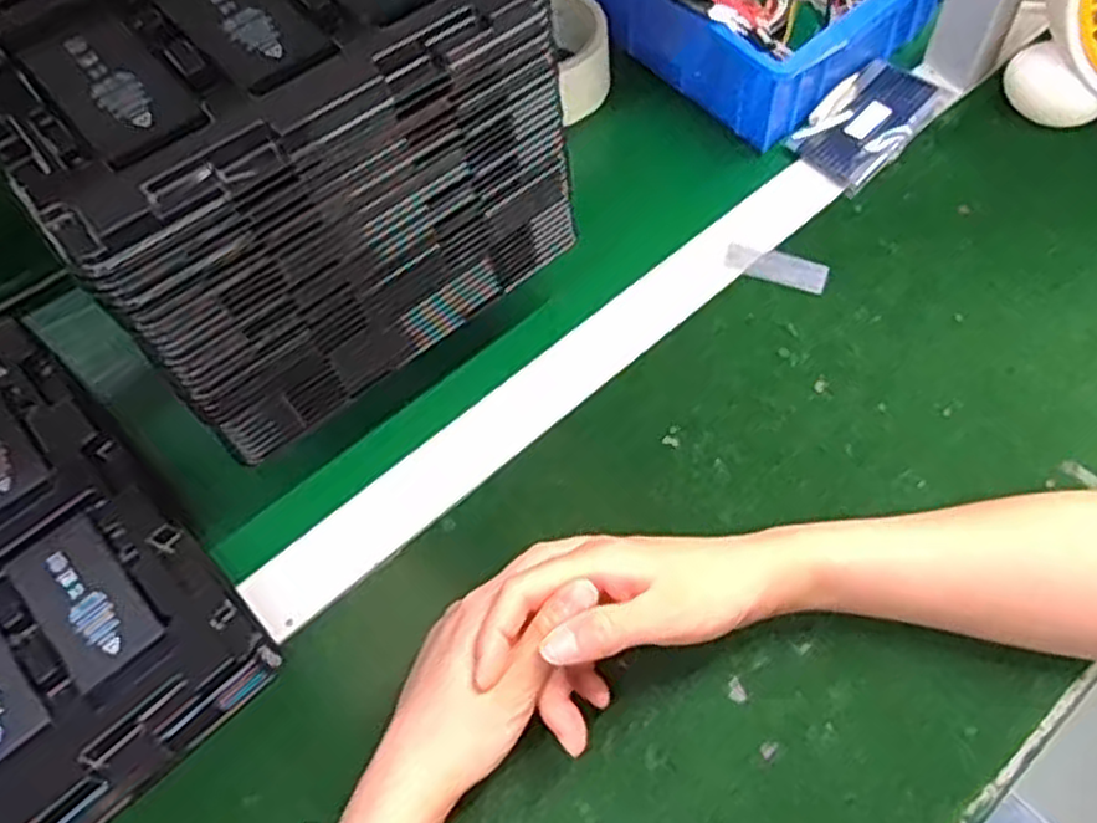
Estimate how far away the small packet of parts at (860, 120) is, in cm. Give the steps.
Edge pixels: (915, 72), (815, 171)
Physical size: about 10.0 cm
Size in the image = sqrt((915 - 815)^2 + (171 - 72)^2) = 141 px
Focal length: about 910 px
Distance = focal length * physical size / size in the image = 910 * 10.0 / 141 = 64.5 cm
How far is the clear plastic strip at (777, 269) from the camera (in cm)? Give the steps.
Edge pixels: (726, 252), (828, 281)
Physical size: about 6.9 cm
Size in the image = sqrt((828 - 726)^2 + (281 - 252)^2) = 106 px
Distance = focal length * physical size / size in the image = 910 * 6.9 / 106 = 59.2 cm
